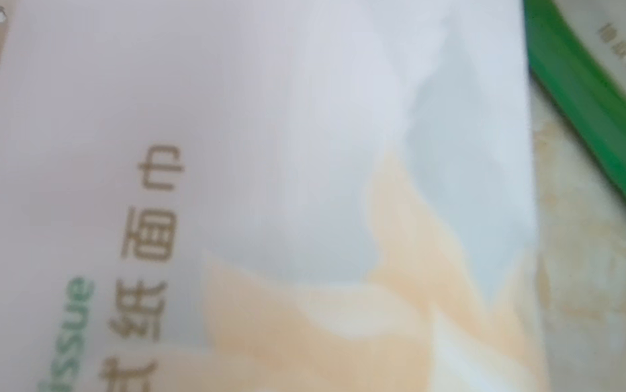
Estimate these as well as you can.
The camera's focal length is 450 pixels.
(1) what is distance of pixel (205, 60) to the camera
1. 9.7 centimetres
2. 6.7 centimetres
3. 20.1 centimetres
4. 13.9 centimetres
Solution: 2.
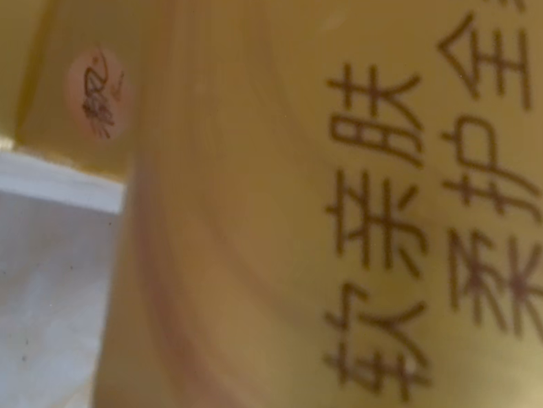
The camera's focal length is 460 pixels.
(2) what is distance of pixel (54, 283) to the camera
1. 27.8 centimetres
2. 13.4 centimetres
Solution: 1.
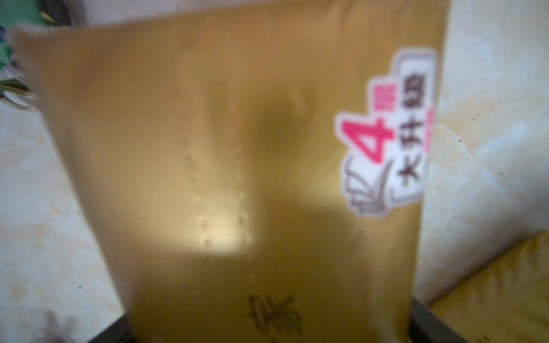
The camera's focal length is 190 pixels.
(3) what is distance of pixel (455, 104) to the camera
1. 2.3 centimetres
2. 4.7 centimetres
3. 9.8 centimetres
4. 1.1 centimetres
Solution: 3.
